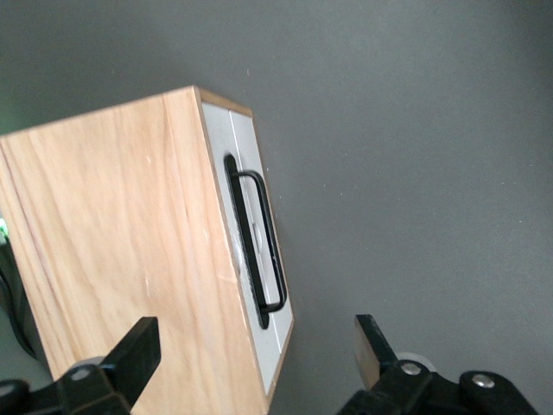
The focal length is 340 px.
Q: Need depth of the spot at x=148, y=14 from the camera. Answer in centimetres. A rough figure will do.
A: Approx. 52cm.
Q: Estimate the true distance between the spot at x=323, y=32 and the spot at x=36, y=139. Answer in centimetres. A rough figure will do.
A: Approx. 39cm.
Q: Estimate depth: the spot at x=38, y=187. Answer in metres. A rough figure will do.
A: Approx. 0.36m.
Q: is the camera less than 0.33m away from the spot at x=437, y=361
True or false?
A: False.
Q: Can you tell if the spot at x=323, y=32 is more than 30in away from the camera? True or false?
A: False.
